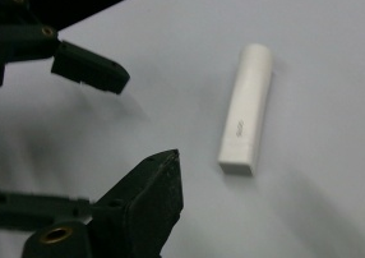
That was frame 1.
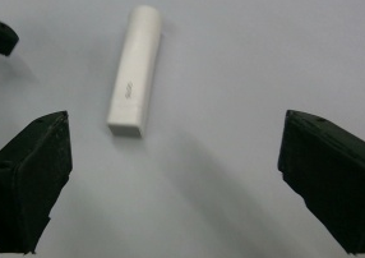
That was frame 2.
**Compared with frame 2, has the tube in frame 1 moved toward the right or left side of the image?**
right

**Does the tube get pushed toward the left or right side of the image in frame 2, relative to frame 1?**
left

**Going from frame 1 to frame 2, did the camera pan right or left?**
right

